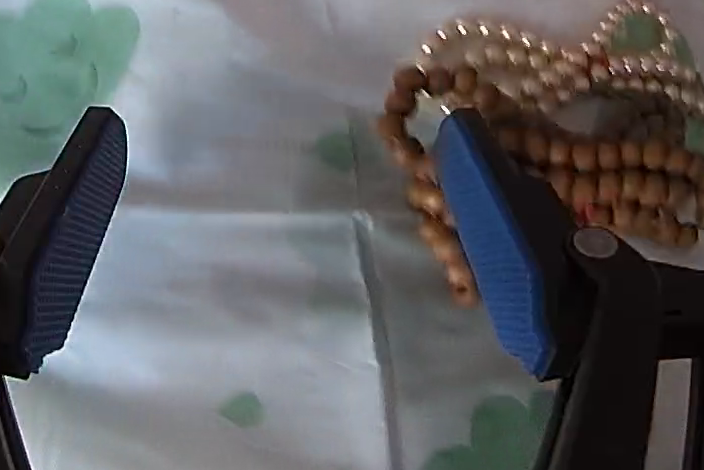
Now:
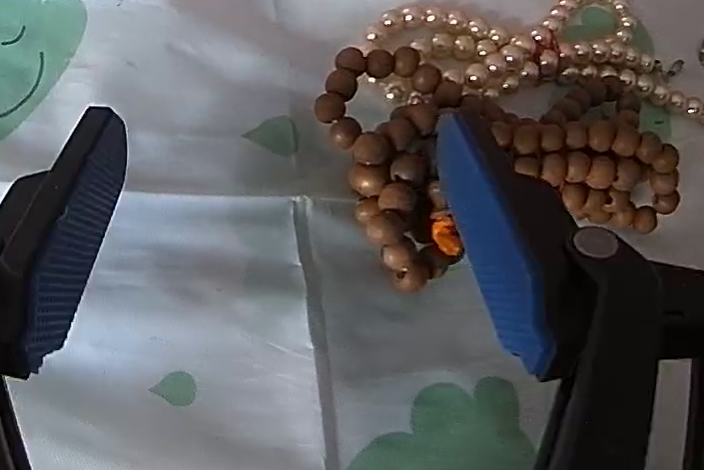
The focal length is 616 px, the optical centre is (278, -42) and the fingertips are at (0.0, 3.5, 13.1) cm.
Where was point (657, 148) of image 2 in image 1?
out of view
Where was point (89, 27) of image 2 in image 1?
[142, 39]
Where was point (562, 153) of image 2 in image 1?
[618, 170]
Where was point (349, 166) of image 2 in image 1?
[408, 182]
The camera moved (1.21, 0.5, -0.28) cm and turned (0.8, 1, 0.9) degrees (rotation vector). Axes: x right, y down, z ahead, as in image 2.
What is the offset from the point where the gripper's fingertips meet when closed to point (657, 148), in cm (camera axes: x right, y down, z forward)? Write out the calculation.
Match in image 1: out of view, so can't triangulate
Depth by eye ≈ 12.1 cm
Right of the camera ≈ 9.0 cm
Down from the camera ≈ 4.5 cm
From the fingertips = (right, down, depth) − fingertips = (9.0, 4.5, 12.1) − (0.0, 3.5, 13.1) = (9.0, 1.0, -1.0) cm
Between the fingers? no
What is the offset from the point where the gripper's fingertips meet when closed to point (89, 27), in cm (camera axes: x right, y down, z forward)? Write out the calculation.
Match in image 1: (142, 39)
Lens distortion: too large to triangulate
Depth by eye ≈ 15.1 cm
Right of the camera ≈ -4.8 cm
Down from the camera ≈ 1.7 cm
From the fingertips = (right, down, depth) − fingertips = (-4.8, 1.7, 15.1) − (0.0, 3.5, 13.1) = (-4.8, -1.8, 2.0) cm
Between the fingers? no
